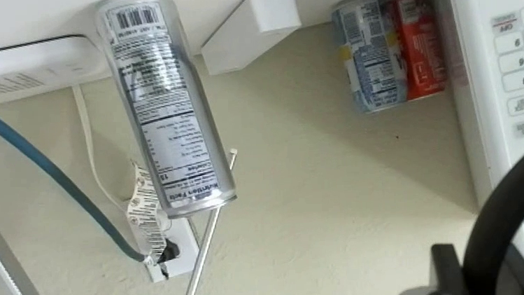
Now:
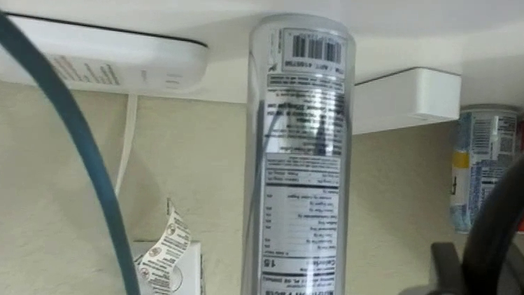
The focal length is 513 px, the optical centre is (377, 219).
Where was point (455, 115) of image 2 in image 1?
[296, 22]
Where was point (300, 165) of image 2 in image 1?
[157, 104]
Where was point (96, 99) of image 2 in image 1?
[49, 97]
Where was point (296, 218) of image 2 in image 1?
[169, 141]
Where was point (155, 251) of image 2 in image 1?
[135, 201]
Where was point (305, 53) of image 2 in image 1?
[129, 23]
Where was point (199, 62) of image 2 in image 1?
[82, 49]
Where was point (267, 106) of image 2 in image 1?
[120, 70]
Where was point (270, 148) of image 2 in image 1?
[133, 99]
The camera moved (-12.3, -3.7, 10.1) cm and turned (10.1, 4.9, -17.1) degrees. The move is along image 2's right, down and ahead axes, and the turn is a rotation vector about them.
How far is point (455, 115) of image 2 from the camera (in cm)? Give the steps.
Match in image 1: (296, 22)
Lens distortion: small
Without the rotation = (296, 22) rotated by (-10.1, -4.9, 17.1) degrees = (303, 97)
Disparity in x = 303 - 455 = -152 px
Pixels from centre = 303 - 377 = -74 px
Depth = (focal length · move right - pixels from centre · move ahead) / disparity = (513 · (-12.3) - (-74) · 10.1) / (-152) = (-6309.9 - (-747.4)) / (-152) = -5562.5 / (-152) = 36.6 cm
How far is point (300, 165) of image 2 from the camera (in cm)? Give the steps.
Match in image 1: (157, 104)
Lens distortion: small
Without the rotation = (157, 104) rotated by (-10.1, -4.9, 17.1) degrees = (143, 127)
Disparity in x = 143 - 300 = -157 px
Pixels from centre = 143 - 377 = -234 px
Depth = (focal length · move right - pixels from centre · move ahead) / disparity = (513 · (-12.3) - (-234) · 10.1) / (-157) = (-6309.9 - (-2363.4)) / (-157) = -3946.5 / (-157) = 25.1 cm
